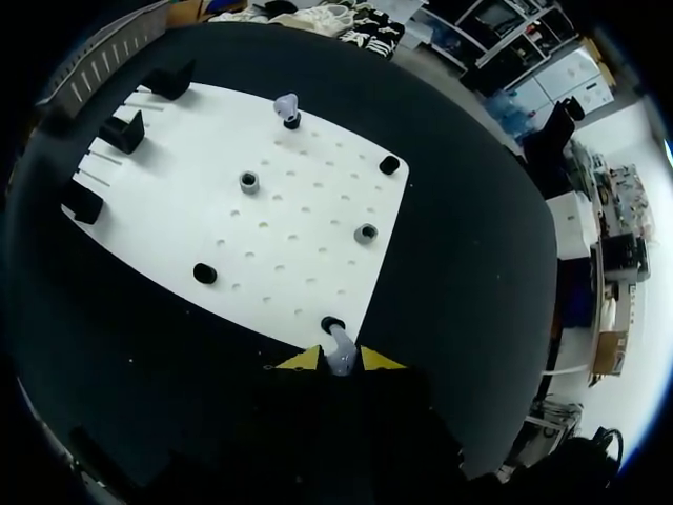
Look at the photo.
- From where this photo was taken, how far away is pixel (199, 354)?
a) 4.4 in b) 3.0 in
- a
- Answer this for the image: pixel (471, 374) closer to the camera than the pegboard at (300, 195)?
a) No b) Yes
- a
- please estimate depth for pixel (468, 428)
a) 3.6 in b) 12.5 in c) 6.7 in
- c
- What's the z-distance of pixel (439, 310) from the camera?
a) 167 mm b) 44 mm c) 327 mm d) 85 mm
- a
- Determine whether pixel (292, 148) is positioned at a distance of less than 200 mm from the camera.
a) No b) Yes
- b
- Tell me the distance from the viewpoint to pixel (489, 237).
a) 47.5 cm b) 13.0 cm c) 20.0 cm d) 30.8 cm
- c
